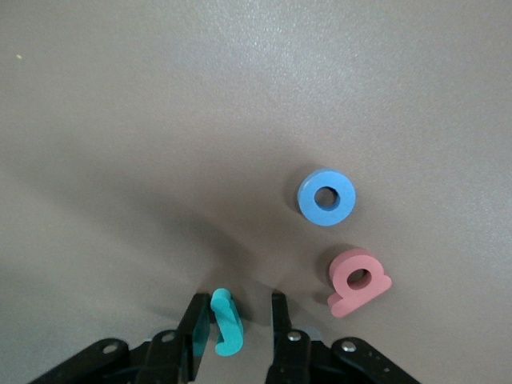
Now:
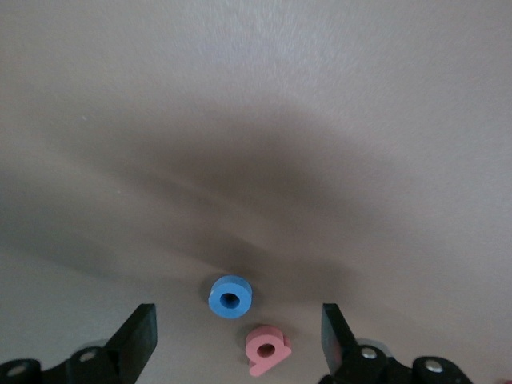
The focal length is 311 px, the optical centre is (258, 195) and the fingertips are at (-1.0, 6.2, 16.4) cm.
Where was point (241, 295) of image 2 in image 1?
[344, 191]
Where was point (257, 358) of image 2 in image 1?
[345, 289]
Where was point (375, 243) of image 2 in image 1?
out of view
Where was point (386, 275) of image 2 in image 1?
out of view
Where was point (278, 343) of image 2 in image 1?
[377, 270]
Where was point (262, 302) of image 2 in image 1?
[360, 215]
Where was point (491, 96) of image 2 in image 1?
out of view
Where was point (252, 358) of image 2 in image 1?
[339, 290]
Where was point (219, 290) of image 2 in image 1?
[316, 180]
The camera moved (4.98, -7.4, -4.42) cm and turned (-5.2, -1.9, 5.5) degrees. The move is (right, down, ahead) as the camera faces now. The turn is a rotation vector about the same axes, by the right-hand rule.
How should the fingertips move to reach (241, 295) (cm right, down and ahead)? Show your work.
Match in image 1: (344, 191)
Lens distortion: small
Corrected for the turn = (344, 191) rotated by (5.2, 1.9, -5.5) degrees = (354, 154)
Shift in y = 154 - 295 = -141 px
Pixels from centre = 154 - 195 = -41 px
Depth = (focal length * move down - pixels from centre * move ahead) / shift = (311 * (-7.4) - (-41) * (-4.42)) / (-141) = (-2301.4 - 181.22) / (-141) = -2482.62 / (-141) = 17.6 cm
Right of the camera = (x - centre x) * depth / focal length = (241 - 258) * 17.6 / 311 = -1.0 cm
Down from the camera = (y - centre y) * depth / focal length = (295 - 195) * 17.6 / 311 = 5.7 cm
Offset = (right, down, depth) - fingertips = (-1.0, 5.7, 17.6) - (-1.0, 6.2, 16.4) = (0.0, -0.5, 1.2) cm
Would closing now pinch that exact spot? maybe
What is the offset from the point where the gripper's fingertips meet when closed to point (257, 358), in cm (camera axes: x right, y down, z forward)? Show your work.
Match in image 1: (345, 289)
Lens distortion: small
Corrected for the turn = (345, 289) rotated by (5.2, 1.9, -5.5) degrees = (361, 251)
Shift in y = 251 - 358 = -107 px
Pixels from centre = 251 - 195 = 56 px
Depth = (focal length * move down - pixels from centre * move ahead) / shift = (311 * (-7.4) - 56 * (-4.42)) / (-107) = (-2301.4 - (-247.52)) / (-107) = -2053.88 / (-107) = 19.2 cm
Right of the camera = (x - centre x) * depth / focal length = (257 - 258) * 19.2 / 311 = -0.1 cm
Down from the camera = (y - centre y) * depth / focal length = (358 - 195) * 19.2 / 311 = 10.1 cm
Offset = (right, down, depth) - fingertips = (-0.1, 10.1, 19.2) - (-1.0, 6.2, 16.4) = (0.9, 3.9, 2.8) cm
Would closing now pinch that exact spot? no
